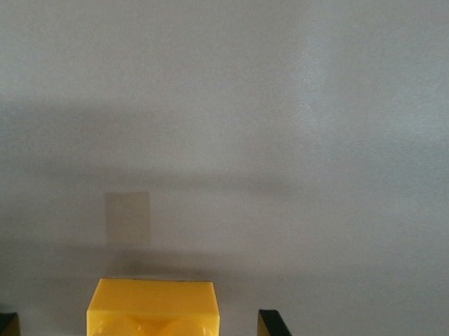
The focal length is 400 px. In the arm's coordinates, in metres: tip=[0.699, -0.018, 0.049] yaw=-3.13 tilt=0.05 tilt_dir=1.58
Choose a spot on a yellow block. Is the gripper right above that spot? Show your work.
Yellow block: pixel (147, 326)
Going straight down, the gripper lands at: (147, 264)
Gap right in the image ≈ 0.001 m
Gap up in the image ≈ -0.017 m
Image right, in the arm's axes = (cos(yaw), sin(yaw)) = (cos(-3.13), sin(-3.13)) = (-1.000, -0.012)
Image up, in the arm's axes = (-sin(yaw), cos(yaw)) = (0.012, -1.000)
Move = gap right * image right + gap up * image up = 0.001 * (-1.000, -0.012) + (-0.017) * (0.012, -1.000) = (-0.001, 0.017) m
New position = tip + move = (0.699, -0.018) + (-0.001, 0.017) = (0.698, -0.001) m
Distance to move = sqrt((-0.001)^2 + 0.017^2) = 0.017 m
Lined up (within 0.02 m)? 0.017 < 0.02, so yes
